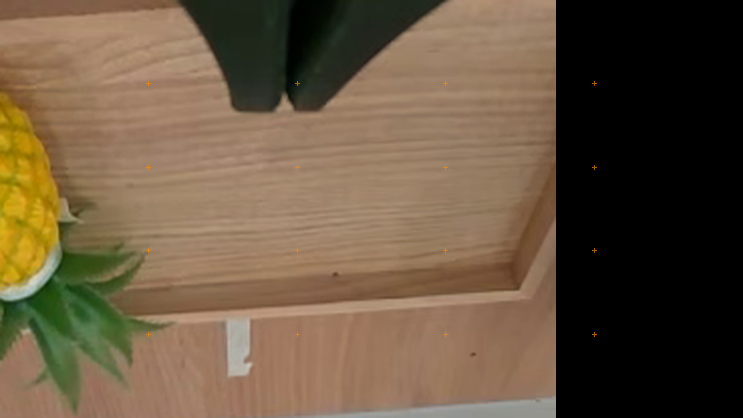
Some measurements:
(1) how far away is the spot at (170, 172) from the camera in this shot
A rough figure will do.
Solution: 29 centimetres
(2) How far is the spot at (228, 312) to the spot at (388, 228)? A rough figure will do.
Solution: 8 centimetres
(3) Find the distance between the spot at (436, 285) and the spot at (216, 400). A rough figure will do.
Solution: 16 centimetres
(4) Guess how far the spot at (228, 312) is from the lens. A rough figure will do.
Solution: 34 centimetres
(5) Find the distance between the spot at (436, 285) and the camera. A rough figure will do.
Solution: 36 centimetres
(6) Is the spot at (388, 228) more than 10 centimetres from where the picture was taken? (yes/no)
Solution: yes
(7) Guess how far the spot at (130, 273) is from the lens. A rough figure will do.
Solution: 32 centimetres
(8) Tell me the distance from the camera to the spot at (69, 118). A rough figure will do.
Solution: 27 centimetres
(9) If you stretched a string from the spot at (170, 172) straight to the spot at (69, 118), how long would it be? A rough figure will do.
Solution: 4 centimetres
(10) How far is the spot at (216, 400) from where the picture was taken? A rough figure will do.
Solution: 45 centimetres
